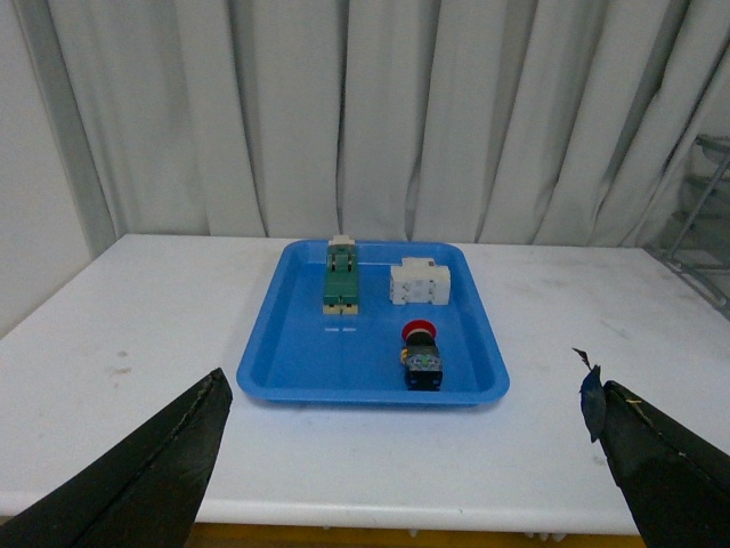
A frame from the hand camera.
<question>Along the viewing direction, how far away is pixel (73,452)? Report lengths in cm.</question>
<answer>Roughly 39.7 centimeters.</answer>
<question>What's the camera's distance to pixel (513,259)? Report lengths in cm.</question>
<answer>Roughly 72.3 centimeters.</answer>
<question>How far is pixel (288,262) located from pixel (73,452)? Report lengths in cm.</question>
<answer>Roughly 33.1 centimeters.</answer>
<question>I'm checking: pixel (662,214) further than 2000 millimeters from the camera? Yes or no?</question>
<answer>No.</answer>
